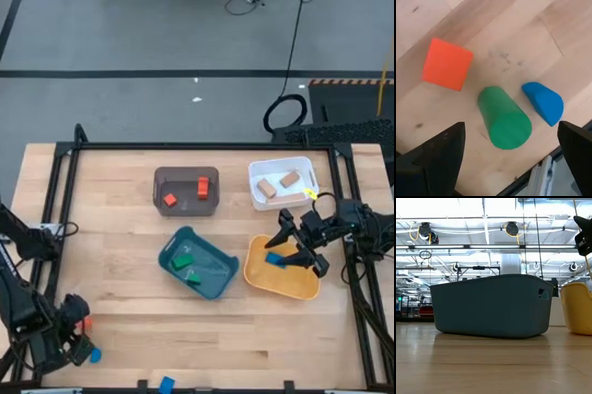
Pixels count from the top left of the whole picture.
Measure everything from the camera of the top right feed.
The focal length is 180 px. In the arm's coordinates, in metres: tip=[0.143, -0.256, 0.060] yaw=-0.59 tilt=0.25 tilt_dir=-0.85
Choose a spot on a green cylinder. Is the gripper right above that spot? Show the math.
Green cylinder: at (504, 117)
Spot straight below the gripper: (504, 121)
Error right in the picture ≈ -0.001 m
Error up in the picture ≈ 0.003 m
Picture right, in the arm's axes = (cos(yaw), sin(yaw)) = (cos(-0.59), sin(-0.59)) = (0.831, -0.556)
Picture up, in the arm's axes = (-sin(yaw), cos(yaw)) = (0.556, 0.831)
Move = error right × picture right + error up × picture up = -0.001 × (0.831, -0.556) + 0.003 × (0.556, 0.831) = (0.001, 0.003) m
Goal = tip + move = (0.143, -0.256) + (0.001, 0.003) = (0.144, -0.253) m
Distance to move = √(0.001² + 0.003²) = 0.003 m
Lined up (within 0.02 m)? 0.003 < 0.02, so yes
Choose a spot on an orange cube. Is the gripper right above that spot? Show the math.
Orange cube: at (447, 64)
Spot straight below the gripper: (504, 121)
Error right in the picture ≈ -0.034 m
Error up in the picture ≈ 0.035 m
Picture right, in the arm's axes = (cos(yaw), sin(yaw)) = (cos(-0.59), sin(-0.59)) = (0.831, -0.556)
Picture up, in the arm's axes = (-sin(yaw), cos(yaw)) = (0.556, 0.831)
Move = error right × picture right + error up × picture up = -0.034 × (0.831, -0.556) + 0.035 × (0.556, 0.831) = (-0.009, 0.048) m
Goal = tip + move = (0.143, -0.256) + (-0.009, 0.048) = (0.134, -0.208) m
Distance to move = √((-0.009)² + 0.048²) = 0.049 m
Lined up (within 0.02 m)? 0.049 ≥ 0.02, so no
